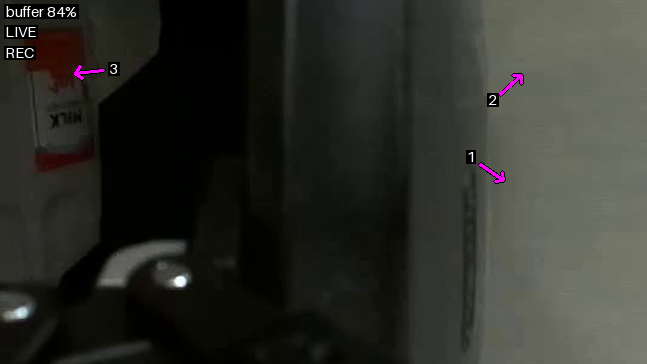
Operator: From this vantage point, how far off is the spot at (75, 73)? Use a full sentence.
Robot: The z-distance from the camera to the spot at (75, 73) is 64.6 centimetres.
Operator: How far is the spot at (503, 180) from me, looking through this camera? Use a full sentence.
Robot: The spot at (503, 180) is at a depth of 84.0 centimetres.
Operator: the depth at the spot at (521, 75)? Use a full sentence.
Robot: The estimated depth of the spot at (521, 75) from the camera is 81.9 centimetres.
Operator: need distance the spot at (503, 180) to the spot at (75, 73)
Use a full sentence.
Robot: The spot at (503, 180) and the spot at (75, 73) are 40.7 centimetres apart.
